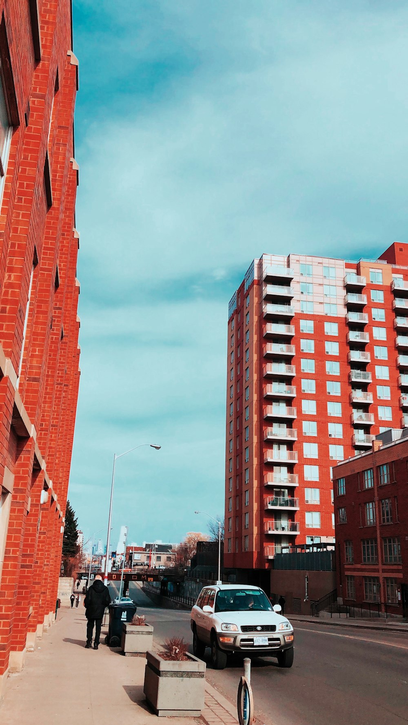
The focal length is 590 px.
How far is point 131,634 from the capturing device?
13656 millimetres

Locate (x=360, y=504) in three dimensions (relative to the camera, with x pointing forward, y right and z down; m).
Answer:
(41.91, 11.13, 10.09)

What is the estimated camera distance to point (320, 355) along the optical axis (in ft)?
201

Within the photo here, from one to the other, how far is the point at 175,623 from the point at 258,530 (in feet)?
92.6

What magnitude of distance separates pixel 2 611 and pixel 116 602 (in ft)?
29.7

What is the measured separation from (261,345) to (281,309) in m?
4.23

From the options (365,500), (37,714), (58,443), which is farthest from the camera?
(365,500)

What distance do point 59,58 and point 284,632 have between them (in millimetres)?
13605

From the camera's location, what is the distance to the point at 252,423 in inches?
2308

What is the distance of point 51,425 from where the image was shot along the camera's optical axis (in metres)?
17.7

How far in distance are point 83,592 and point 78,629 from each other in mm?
45496

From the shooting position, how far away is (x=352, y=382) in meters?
61.0

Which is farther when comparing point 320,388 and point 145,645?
point 320,388

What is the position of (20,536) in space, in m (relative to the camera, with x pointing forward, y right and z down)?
(9.43, -2.93, 2.78)

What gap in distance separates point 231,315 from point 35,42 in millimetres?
63651

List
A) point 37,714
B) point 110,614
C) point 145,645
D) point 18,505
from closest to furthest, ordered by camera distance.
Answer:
point 37,714
point 18,505
point 145,645
point 110,614

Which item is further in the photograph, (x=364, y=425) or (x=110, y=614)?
(x=364, y=425)

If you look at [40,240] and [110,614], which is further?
[110,614]

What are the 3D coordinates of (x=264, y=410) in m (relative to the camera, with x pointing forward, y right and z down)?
(58.31, 5.94, 4.73)

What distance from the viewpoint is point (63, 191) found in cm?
1438

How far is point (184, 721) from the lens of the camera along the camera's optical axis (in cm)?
759

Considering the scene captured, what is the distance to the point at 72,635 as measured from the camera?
61.7ft

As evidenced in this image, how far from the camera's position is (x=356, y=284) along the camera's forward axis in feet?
207
